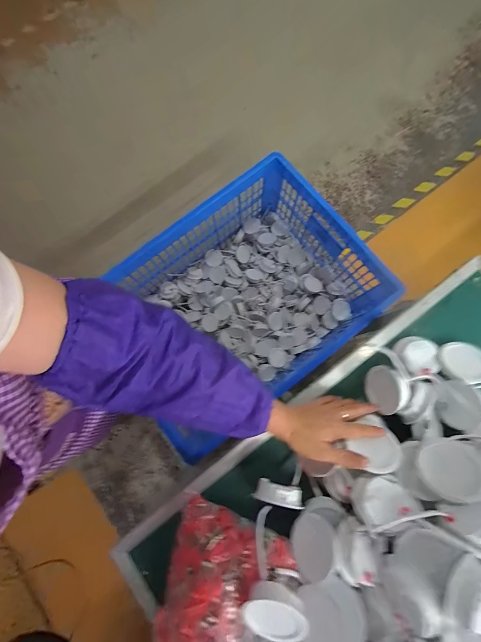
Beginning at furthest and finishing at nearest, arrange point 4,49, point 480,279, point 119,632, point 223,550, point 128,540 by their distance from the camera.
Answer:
1. point 4,49
2. point 119,632
3. point 480,279
4. point 128,540
5. point 223,550

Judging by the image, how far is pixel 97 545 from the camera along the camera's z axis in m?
1.158

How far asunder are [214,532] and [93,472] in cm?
104.0

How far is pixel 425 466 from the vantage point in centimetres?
37.0

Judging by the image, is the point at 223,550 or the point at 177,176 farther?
the point at 177,176

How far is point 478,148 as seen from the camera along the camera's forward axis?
1.298 m

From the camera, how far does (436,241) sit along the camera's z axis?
132.5cm

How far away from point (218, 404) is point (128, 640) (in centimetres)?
135.6

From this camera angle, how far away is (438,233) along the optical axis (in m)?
1.327

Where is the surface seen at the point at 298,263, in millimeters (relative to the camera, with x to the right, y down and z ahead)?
(245, -240, 1138)

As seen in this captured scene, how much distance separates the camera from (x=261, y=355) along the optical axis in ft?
3.443

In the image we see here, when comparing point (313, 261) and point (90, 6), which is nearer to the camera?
point (313, 261)

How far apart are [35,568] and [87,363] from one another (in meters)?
1.471

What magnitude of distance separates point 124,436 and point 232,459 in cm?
91.7

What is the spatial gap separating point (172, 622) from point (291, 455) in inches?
10.52

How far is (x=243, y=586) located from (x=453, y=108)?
2.034 meters

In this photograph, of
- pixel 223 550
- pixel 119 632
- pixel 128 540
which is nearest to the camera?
pixel 223 550

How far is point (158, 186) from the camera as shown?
134.7 cm

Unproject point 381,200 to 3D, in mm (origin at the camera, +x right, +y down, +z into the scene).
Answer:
(687, -585, 1320)

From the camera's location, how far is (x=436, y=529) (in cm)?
32.7

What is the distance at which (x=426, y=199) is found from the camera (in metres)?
1.306

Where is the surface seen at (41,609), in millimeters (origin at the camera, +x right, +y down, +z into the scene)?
(-768, 1112, 1044)

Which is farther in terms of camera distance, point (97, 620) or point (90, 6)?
point (90, 6)
